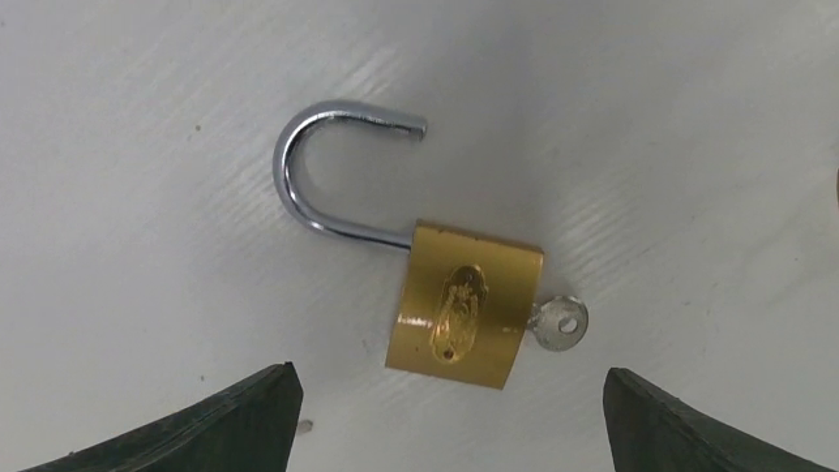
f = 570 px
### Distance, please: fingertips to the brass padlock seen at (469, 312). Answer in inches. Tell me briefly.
1.0 inches, roughly.

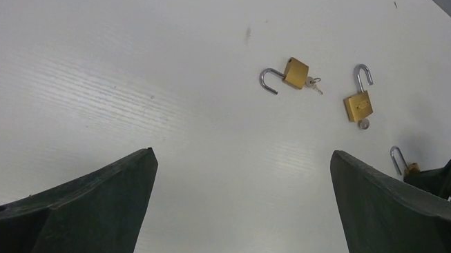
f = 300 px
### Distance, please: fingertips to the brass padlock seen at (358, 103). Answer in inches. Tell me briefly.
14.6 inches, roughly.

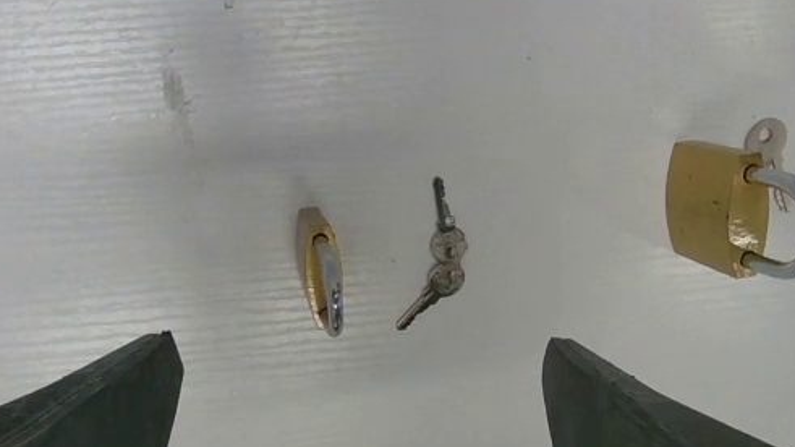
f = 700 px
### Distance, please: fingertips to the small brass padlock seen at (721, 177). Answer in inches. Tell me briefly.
7.0 inches, roughly.

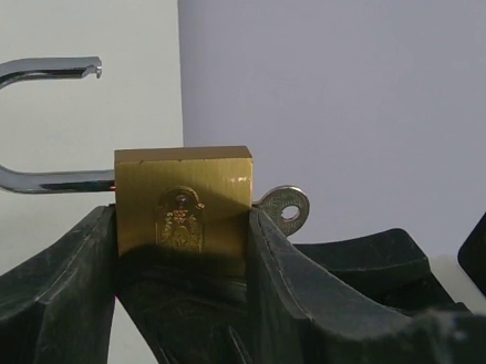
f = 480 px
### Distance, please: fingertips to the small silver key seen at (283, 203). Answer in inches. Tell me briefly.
1.3 inches, roughly.

